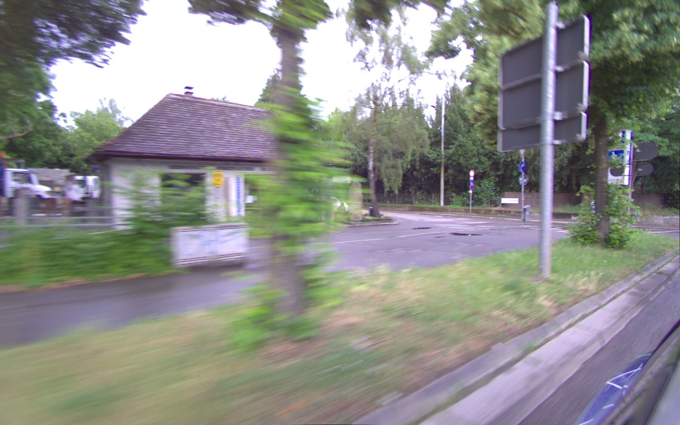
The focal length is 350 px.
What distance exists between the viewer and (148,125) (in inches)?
545

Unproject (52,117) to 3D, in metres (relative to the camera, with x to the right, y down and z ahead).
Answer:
(-39.96, -12.39, 49.68)

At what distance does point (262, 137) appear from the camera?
1677 cm

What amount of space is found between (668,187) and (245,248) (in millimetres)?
38306

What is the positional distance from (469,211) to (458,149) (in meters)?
5.55

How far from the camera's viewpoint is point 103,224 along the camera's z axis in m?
6.22

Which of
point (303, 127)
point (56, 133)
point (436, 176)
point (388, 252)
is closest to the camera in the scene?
point (303, 127)

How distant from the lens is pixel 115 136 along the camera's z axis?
12.6 m

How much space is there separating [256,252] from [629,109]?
9987 millimetres

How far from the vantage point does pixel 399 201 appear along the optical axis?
139 feet

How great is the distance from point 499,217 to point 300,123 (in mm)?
28270

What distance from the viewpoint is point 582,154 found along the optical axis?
29809 mm

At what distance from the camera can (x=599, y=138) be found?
9.82 metres

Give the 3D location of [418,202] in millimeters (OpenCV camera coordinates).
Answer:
(8594, -626, 36592)

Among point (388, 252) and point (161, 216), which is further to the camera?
point (388, 252)

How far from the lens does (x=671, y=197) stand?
106 feet

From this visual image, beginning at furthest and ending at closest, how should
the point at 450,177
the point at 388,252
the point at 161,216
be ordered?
the point at 450,177
the point at 388,252
the point at 161,216

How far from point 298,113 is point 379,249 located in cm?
737

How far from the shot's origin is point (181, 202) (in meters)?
7.16

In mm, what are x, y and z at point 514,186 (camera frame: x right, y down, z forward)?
(16007, -1863, 31363)

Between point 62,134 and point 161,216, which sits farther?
point 62,134

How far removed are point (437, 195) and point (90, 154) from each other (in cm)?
3351

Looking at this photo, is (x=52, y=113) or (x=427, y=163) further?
(x=52, y=113)
